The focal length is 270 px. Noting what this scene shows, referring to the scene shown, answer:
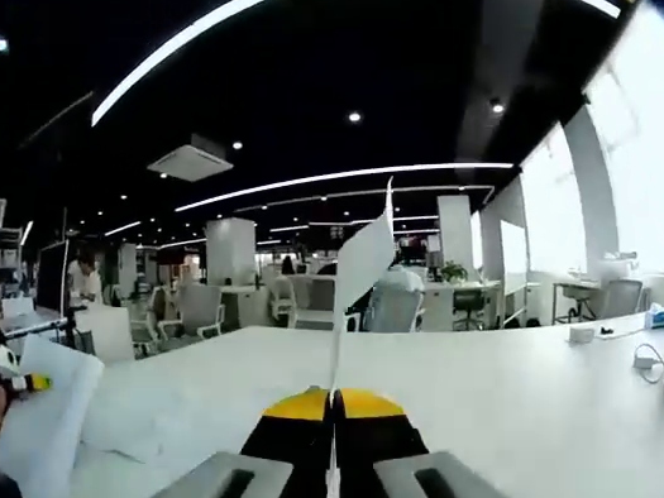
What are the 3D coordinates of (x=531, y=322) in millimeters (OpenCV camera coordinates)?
(2441, 846, 2480)

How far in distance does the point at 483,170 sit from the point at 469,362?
4.636 metres

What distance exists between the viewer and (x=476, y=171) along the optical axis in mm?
4270

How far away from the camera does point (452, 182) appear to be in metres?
4.975

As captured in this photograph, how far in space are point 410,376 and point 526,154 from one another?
430.5 cm

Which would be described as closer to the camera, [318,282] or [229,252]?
[318,282]

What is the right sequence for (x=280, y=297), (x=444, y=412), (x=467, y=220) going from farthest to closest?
(x=467, y=220) > (x=280, y=297) > (x=444, y=412)

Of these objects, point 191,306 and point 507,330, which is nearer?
point 507,330

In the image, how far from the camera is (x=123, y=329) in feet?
5.253

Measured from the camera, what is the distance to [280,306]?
3.681 meters

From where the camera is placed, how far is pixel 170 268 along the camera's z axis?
15.475 ft

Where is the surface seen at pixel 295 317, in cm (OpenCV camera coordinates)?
(-29.7, 55.4, 208.5)

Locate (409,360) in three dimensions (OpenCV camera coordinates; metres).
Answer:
(0.220, 0.315, 0.686)

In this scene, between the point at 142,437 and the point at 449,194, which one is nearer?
the point at 142,437

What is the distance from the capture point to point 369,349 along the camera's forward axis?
0.822 metres

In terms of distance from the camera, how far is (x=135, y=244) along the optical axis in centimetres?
466.4

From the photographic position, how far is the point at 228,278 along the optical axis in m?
6.289

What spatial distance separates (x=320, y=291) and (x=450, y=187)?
13.828 ft

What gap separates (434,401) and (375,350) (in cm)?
38.5

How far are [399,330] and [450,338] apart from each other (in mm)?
312

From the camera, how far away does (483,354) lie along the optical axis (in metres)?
0.649

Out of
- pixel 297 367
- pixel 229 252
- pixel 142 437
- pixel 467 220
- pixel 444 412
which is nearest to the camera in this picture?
pixel 142 437

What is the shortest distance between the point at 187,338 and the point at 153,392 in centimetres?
206.0
